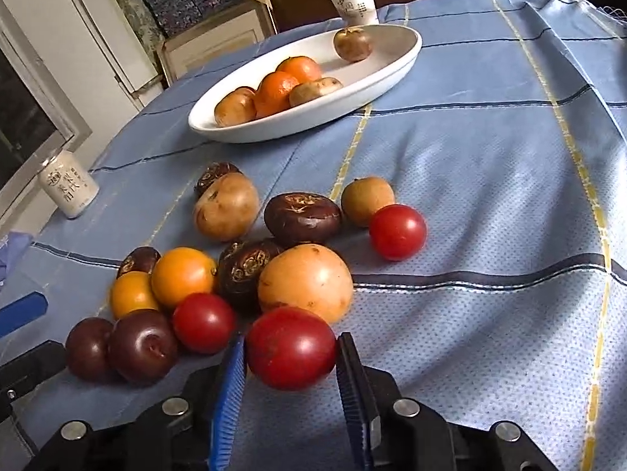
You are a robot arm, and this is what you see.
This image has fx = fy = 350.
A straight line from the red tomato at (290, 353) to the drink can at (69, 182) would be forty-three centimetres long.
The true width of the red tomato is three centimetres.
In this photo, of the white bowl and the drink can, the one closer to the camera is the white bowl.
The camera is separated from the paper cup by forty-two centimetres.
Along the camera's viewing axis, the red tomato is eleven centimetres out.
